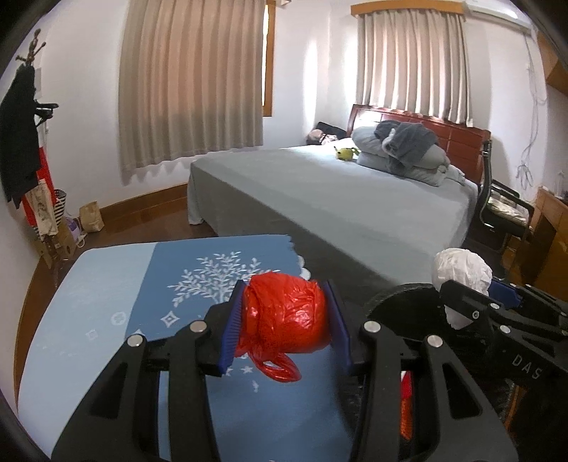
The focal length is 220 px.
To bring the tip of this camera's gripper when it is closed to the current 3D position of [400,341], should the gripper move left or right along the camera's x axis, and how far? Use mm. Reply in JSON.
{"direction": "right", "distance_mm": 43}

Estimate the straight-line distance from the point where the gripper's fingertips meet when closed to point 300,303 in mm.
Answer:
33

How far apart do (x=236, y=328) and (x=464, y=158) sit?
2.46m

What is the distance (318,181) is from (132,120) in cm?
169.7

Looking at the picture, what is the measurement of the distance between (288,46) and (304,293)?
3.08 m

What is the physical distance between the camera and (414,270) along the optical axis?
503 millimetres

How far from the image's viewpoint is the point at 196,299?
338mm

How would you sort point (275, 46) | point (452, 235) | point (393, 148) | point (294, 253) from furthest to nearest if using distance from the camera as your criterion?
1. point (275, 46)
2. point (393, 148)
3. point (452, 235)
4. point (294, 253)

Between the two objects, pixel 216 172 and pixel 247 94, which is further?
pixel 247 94

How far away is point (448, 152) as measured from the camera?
5.506 feet

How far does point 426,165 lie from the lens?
1.20 m

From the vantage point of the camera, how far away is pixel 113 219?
1642mm

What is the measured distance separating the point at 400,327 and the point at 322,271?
378 millimetres

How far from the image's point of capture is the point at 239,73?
1785 mm

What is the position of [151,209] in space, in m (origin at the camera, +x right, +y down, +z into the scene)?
(-1.349, -0.244, 1.866)

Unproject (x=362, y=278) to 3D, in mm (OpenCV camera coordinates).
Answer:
(209, 123, 568)

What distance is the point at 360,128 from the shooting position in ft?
5.03

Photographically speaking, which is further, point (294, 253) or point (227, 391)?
point (294, 253)

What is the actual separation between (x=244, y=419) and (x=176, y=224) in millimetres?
1767

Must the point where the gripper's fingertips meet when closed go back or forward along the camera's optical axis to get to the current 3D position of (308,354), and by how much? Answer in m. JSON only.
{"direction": "forward", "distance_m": 0.131}

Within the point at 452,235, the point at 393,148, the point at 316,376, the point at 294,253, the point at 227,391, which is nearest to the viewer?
the point at 227,391

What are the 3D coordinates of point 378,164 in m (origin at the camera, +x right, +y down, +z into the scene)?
(0.685, -0.516, 1.461)

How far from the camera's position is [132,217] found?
174.5cm

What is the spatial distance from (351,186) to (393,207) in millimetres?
284

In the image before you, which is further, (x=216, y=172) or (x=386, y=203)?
(x=216, y=172)

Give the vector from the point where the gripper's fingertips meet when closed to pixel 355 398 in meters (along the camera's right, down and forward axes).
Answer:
(0.078, 0.151, 0.053)

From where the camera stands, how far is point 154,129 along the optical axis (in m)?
1.54
